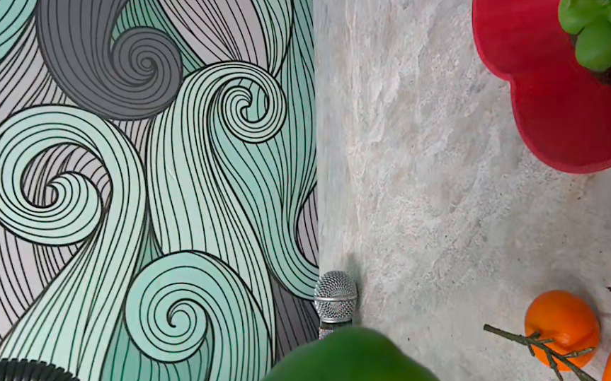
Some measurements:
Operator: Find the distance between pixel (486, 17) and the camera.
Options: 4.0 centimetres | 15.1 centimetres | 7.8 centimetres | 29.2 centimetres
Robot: 29.2 centimetres
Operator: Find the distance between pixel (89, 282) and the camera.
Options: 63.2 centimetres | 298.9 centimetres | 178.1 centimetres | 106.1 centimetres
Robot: 63.2 centimetres
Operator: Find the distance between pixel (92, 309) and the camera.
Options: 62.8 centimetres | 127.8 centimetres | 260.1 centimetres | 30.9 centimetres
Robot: 62.8 centimetres
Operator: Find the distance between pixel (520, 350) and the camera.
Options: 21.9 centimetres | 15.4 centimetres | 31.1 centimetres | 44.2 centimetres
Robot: 31.1 centimetres
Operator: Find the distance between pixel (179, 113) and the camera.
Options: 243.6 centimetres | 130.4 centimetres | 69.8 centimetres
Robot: 69.8 centimetres
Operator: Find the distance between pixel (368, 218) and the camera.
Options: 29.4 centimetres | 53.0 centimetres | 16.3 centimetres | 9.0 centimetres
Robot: 53.0 centimetres
